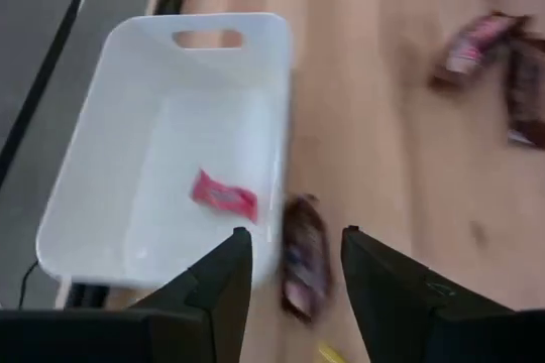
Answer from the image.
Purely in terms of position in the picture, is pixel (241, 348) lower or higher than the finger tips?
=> Lower.
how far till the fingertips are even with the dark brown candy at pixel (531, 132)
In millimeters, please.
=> Roughly 150 millimeters.
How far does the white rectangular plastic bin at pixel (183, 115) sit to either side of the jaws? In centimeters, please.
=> 8.9 centimeters left.
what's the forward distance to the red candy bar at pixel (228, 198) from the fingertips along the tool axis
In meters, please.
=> Roughly 0.137 meters.
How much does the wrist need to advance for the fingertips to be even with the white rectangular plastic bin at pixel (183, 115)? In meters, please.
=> Roughly 0.207 meters.
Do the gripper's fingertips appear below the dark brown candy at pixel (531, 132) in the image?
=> Yes.
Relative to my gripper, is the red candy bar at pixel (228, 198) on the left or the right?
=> Left.
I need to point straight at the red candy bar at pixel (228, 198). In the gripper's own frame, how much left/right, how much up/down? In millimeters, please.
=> 41 millimeters left / 41 millimeters down.
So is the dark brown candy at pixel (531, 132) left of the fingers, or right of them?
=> Right.
